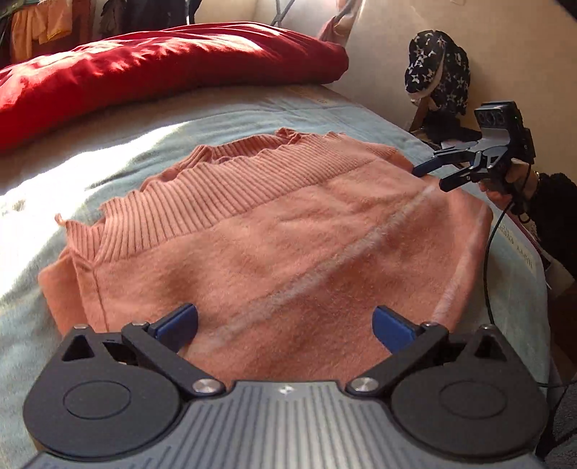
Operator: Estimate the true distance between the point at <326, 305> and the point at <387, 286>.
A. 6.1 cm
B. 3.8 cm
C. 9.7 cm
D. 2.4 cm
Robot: A. 6.1 cm
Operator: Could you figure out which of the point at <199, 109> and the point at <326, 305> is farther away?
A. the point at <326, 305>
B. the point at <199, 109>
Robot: B. the point at <199, 109>
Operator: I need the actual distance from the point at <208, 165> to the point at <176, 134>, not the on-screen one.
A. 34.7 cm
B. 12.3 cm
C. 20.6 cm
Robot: B. 12.3 cm
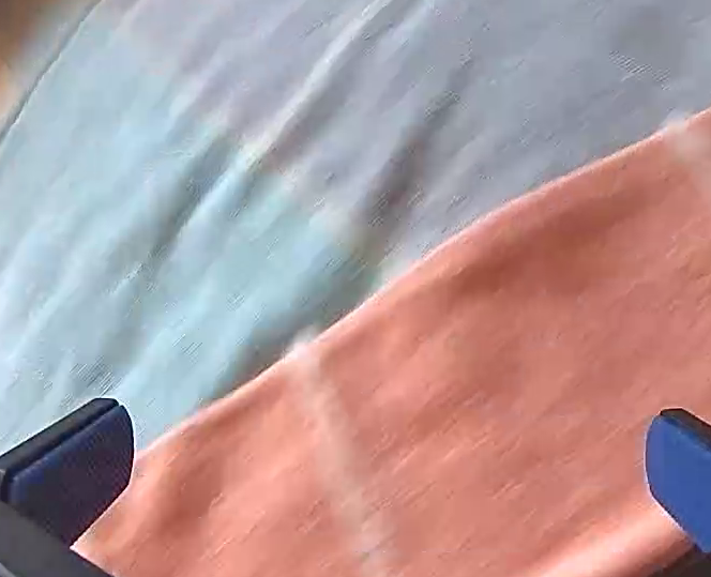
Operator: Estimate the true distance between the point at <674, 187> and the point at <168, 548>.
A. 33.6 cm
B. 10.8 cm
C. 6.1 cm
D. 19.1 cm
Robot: D. 19.1 cm
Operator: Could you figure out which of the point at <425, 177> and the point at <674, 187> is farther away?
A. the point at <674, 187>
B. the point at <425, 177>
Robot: B. the point at <425, 177>
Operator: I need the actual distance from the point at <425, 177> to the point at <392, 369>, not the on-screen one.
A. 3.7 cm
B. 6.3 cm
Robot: B. 6.3 cm
